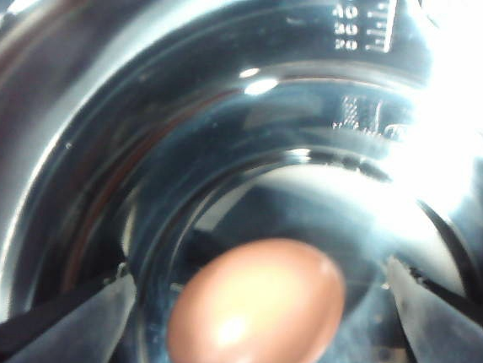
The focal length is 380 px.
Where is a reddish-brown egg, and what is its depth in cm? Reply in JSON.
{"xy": [256, 311], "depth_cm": 10.3}
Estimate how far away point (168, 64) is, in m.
0.116
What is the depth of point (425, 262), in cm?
15.2
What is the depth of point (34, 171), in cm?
11.4
